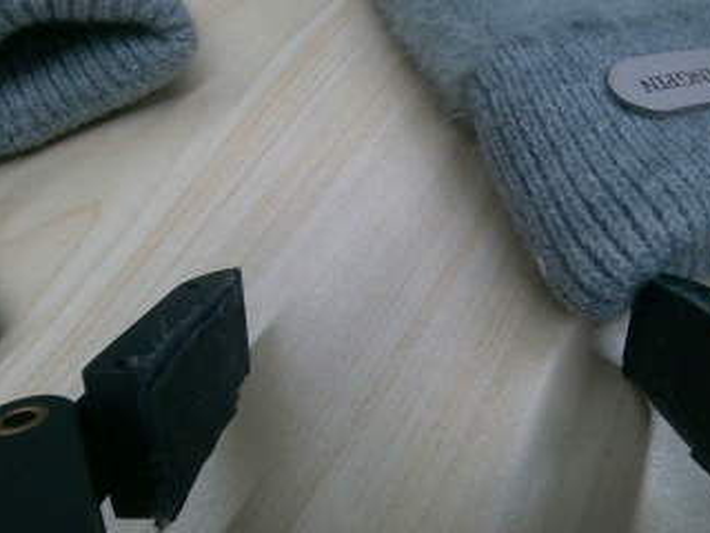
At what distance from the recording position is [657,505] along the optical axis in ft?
0.29

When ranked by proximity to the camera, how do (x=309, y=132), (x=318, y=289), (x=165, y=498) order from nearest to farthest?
(x=165, y=498) → (x=318, y=289) → (x=309, y=132)

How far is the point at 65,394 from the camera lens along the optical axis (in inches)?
4.23

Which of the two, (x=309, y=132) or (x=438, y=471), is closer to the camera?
(x=438, y=471)

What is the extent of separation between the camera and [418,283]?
0.373 ft

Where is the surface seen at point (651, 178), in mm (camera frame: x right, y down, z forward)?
(57, -17, 87)

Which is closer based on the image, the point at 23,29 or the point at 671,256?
the point at 671,256

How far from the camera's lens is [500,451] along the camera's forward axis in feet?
0.31

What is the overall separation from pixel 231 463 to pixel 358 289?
4.5 cm

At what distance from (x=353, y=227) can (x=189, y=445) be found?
0.07 meters

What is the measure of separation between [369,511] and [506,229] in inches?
2.82

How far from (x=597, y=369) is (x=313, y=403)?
0.204 ft

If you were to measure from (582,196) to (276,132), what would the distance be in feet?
0.28

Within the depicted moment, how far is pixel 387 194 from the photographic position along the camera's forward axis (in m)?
0.13

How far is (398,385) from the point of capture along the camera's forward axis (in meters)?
0.10

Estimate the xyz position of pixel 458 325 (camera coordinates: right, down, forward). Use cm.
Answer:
(2.4, 1.3, 10.8)

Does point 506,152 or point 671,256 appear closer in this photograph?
point 671,256

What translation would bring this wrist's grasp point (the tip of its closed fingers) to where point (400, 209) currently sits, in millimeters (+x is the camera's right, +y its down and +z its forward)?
(-7, -22, 11)

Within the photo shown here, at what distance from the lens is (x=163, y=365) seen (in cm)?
6.5

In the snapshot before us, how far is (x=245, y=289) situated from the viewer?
0.380 feet

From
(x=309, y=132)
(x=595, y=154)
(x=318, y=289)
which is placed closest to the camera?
(x=595, y=154)

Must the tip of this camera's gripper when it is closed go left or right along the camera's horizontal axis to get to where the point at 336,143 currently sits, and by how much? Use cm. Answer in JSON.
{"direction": "left", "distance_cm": 2.4}

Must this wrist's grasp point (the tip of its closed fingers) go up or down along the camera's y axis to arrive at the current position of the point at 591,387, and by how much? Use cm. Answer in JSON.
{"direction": "down", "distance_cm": 1.9}

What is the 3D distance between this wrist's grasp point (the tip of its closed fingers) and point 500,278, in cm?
1.6

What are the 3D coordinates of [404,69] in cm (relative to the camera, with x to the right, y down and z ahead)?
(1.5, -6.0, 14.6)

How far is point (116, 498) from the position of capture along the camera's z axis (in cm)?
6.5

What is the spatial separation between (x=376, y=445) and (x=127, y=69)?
4.44 inches
